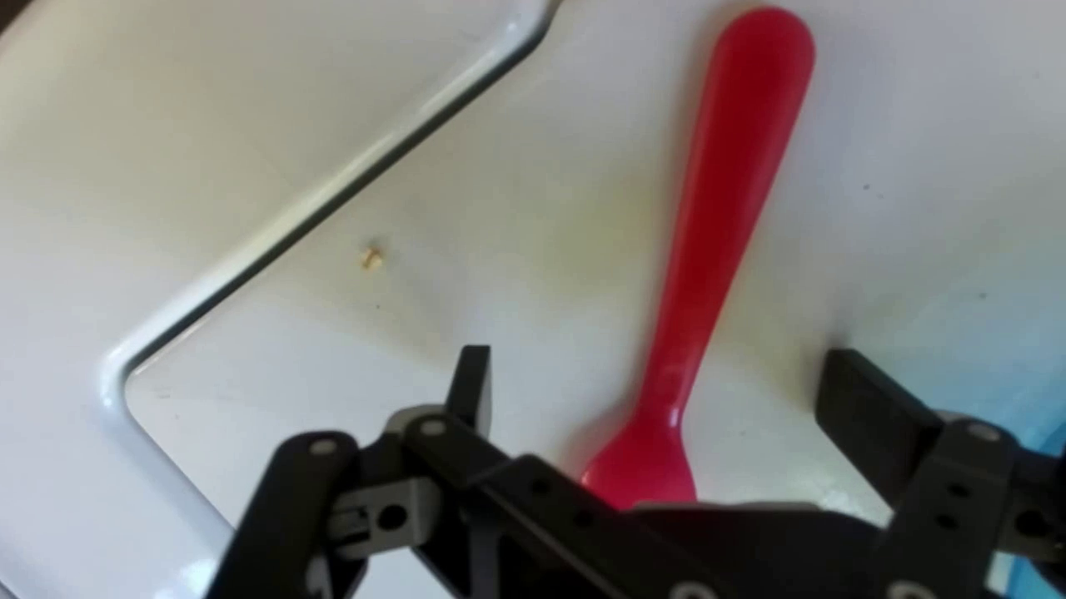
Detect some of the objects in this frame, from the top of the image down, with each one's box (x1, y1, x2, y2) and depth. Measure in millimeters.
red plastic spoon: [581, 8, 814, 508]; 136 mm
small beige crumb: [361, 246, 383, 271]; 164 mm

